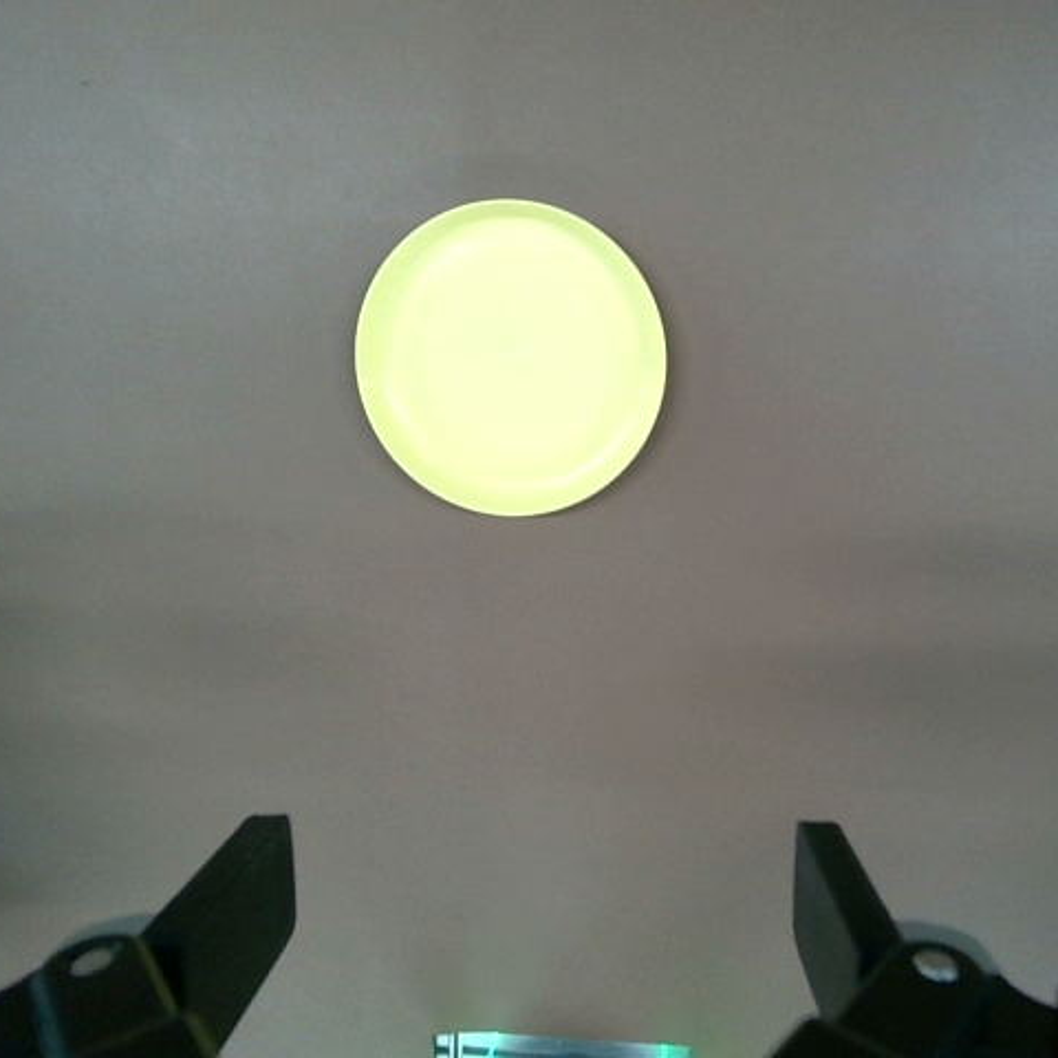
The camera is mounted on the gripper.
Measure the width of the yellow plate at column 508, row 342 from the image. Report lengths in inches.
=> 7.2 in
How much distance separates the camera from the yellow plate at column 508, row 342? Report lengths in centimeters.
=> 50.9 cm
